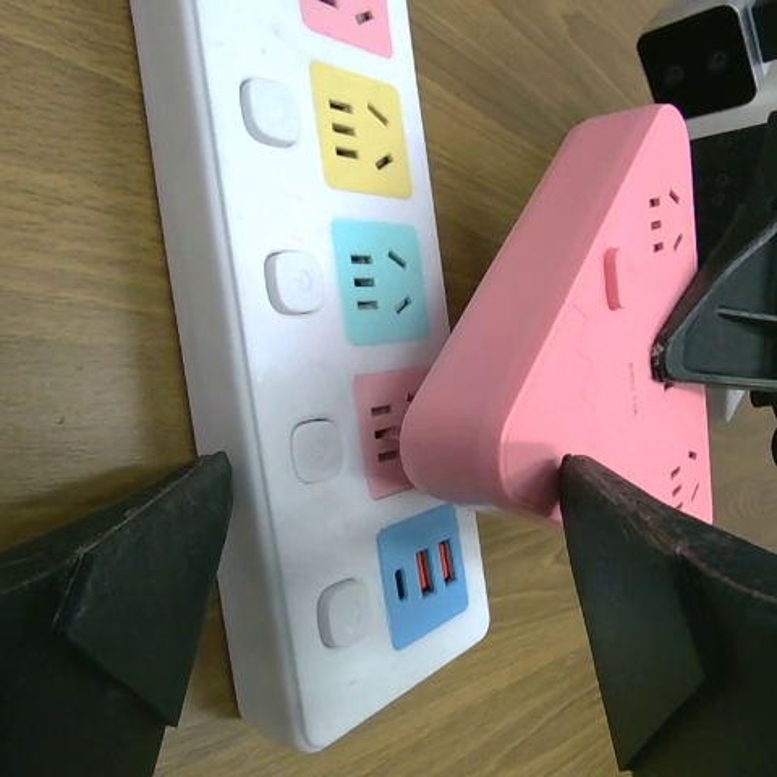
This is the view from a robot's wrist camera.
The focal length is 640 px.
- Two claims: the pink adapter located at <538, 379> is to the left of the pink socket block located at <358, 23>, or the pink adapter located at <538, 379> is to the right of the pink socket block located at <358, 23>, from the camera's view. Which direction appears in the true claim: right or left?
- right
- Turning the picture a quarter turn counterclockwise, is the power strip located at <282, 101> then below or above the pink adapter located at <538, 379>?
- below
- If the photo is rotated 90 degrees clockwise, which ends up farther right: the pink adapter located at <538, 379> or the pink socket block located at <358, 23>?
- the pink socket block
